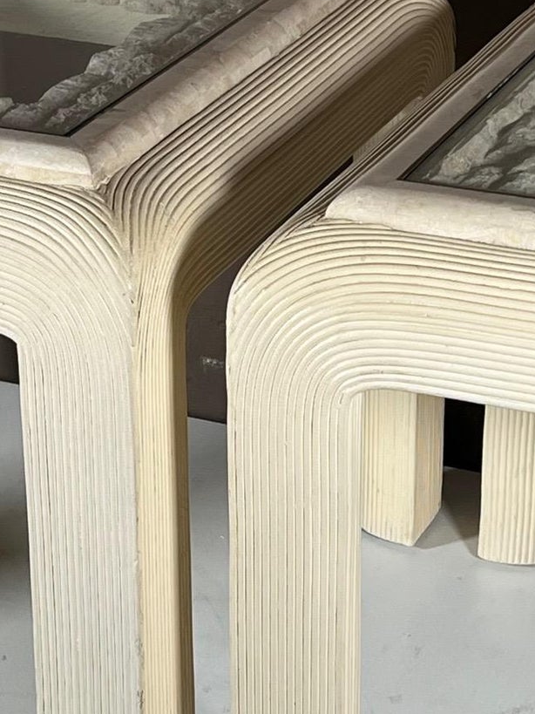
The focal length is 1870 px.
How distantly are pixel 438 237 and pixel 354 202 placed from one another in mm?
55

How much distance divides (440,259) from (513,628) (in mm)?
609

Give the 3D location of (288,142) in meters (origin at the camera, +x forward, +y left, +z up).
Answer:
(1.24, -0.01, 0.14)

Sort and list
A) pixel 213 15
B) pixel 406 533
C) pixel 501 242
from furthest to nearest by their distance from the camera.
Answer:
pixel 406 533 → pixel 213 15 → pixel 501 242

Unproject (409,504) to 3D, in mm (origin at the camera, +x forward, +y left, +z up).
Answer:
(1654, -126, -131)

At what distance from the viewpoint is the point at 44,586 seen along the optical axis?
3.88 feet

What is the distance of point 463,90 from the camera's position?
1.22 m

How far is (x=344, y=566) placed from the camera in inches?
43.9

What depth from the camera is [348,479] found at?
109 cm

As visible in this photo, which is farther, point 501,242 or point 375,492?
point 375,492

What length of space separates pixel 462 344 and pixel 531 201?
9cm

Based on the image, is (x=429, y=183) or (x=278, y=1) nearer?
(x=429, y=183)

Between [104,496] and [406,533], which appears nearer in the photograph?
[104,496]

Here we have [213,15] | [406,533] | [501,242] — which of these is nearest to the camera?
[501,242]

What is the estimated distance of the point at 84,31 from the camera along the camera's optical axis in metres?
1.36

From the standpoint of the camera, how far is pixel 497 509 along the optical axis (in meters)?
1.62

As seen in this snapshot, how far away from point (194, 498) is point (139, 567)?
1.95 ft

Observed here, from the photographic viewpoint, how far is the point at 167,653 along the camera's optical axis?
122 cm

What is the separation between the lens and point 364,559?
1.65 meters

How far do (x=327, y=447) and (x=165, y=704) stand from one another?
9.9 inches

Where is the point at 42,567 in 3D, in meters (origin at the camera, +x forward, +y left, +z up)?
(1.18, 0.14, -0.13)

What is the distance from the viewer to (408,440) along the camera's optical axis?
164 cm

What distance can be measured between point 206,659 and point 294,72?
0.50 m
